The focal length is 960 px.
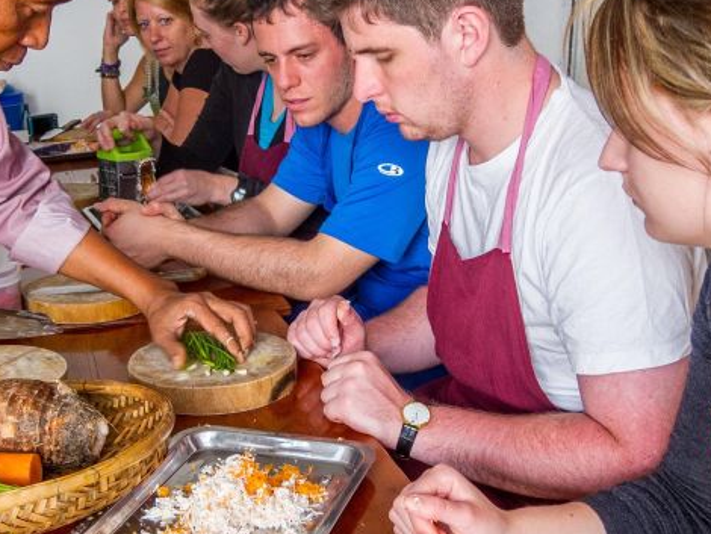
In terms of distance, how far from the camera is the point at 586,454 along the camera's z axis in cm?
164

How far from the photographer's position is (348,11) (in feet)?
6.37

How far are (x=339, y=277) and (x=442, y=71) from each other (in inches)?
29.3

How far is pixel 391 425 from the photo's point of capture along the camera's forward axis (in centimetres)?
168

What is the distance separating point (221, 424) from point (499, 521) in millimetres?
583

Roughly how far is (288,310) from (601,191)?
1050 mm

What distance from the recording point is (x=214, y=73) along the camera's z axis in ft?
16.5

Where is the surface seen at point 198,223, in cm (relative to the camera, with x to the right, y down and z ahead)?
(-50, -14, 308)

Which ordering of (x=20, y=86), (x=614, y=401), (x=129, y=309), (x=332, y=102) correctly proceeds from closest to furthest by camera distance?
1. (x=614, y=401)
2. (x=129, y=309)
3. (x=332, y=102)
4. (x=20, y=86)

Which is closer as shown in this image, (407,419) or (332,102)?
(407,419)

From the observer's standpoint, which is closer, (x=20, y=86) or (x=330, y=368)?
(x=330, y=368)

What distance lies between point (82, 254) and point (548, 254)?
1.05 meters

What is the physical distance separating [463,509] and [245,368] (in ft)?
2.22

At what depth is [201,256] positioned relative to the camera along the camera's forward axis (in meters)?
2.59

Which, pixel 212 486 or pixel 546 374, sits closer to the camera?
pixel 212 486

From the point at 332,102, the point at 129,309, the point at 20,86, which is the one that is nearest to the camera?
the point at 129,309

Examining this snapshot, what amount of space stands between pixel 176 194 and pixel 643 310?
2.34 metres

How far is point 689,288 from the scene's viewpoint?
1.69 metres

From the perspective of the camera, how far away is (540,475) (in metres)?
1.69

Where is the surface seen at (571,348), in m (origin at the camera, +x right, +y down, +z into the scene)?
(0.38, 0.14, 1.68)

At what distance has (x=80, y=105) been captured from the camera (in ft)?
24.2

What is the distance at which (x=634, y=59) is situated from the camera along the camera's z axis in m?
1.15

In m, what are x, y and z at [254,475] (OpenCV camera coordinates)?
(-0.15, 0.31, 1.42)
